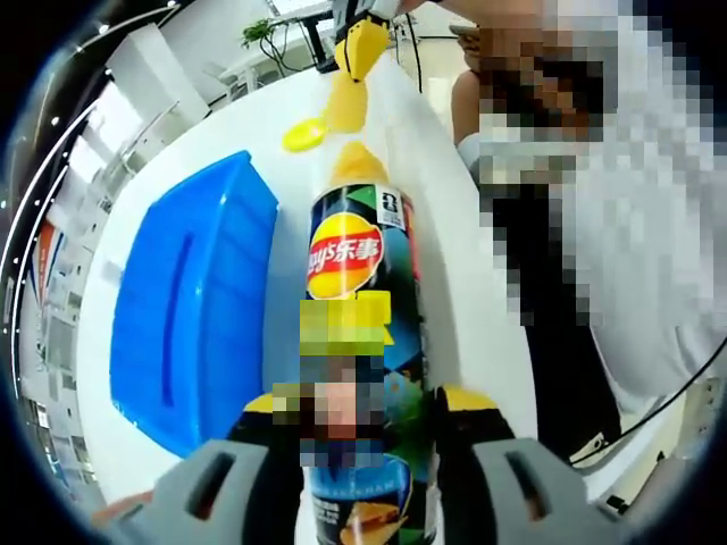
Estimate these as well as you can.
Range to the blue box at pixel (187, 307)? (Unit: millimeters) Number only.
200
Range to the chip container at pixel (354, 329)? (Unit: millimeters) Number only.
96
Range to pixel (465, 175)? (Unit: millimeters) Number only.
198
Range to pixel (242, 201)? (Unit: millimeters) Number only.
159
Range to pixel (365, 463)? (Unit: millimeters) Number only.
72
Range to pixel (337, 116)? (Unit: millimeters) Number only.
159
